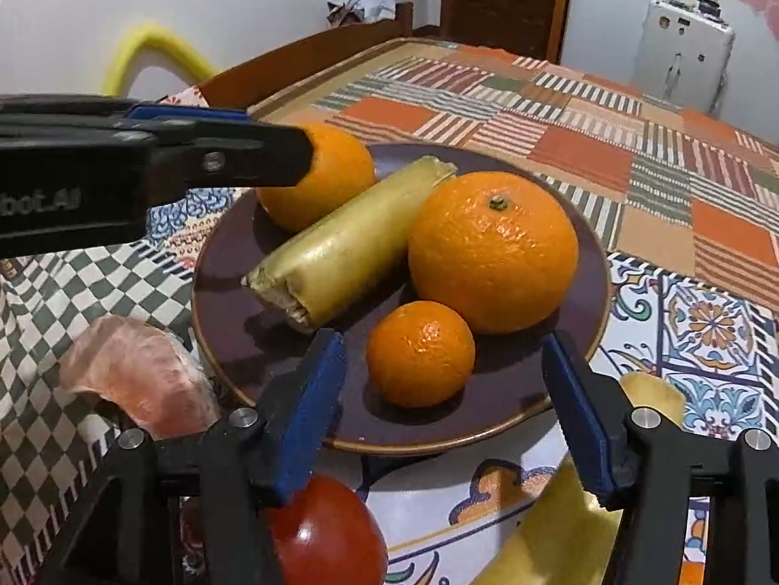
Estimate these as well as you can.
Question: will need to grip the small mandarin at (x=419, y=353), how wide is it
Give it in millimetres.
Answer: About 36 mm across.

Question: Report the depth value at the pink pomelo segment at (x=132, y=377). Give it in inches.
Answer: Depth: 4.6 in.

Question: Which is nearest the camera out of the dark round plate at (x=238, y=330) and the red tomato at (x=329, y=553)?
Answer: The red tomato is the nearer one.

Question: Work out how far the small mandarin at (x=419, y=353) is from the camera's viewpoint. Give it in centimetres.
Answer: Its depth is about 12.0 cm.

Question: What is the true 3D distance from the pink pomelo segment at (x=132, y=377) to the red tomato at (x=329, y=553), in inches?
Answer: Roughly 4.2 in in a straight line.

